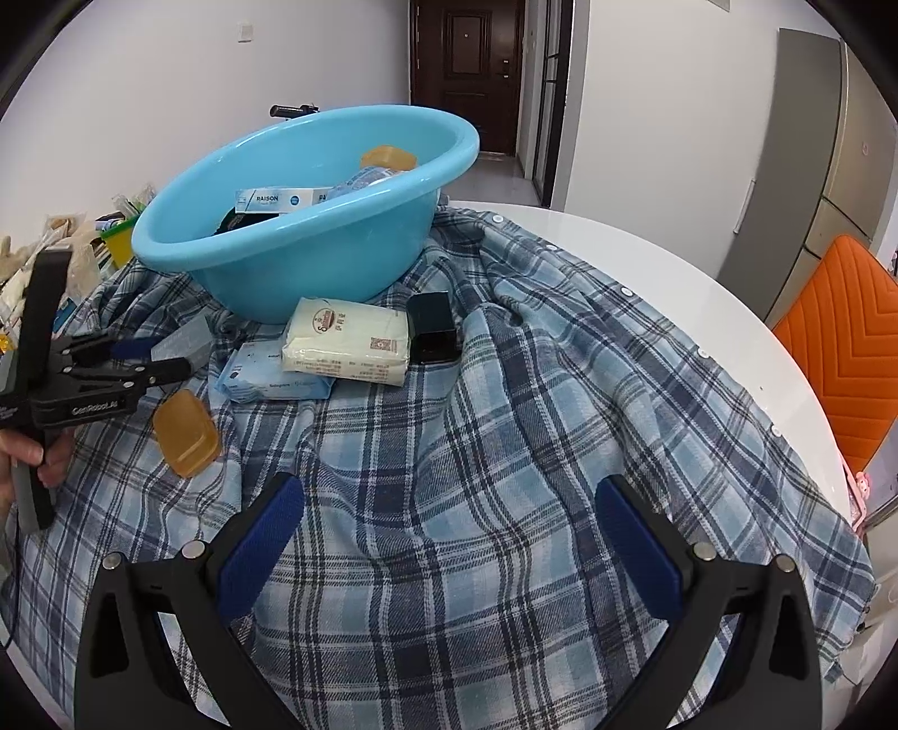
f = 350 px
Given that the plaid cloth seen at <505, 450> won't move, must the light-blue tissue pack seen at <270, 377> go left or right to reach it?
Right.
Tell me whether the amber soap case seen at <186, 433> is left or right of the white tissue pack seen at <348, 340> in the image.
Left.
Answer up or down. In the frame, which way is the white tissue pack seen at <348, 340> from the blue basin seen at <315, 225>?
Down.
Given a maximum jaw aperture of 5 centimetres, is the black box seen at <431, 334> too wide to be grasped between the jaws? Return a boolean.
False
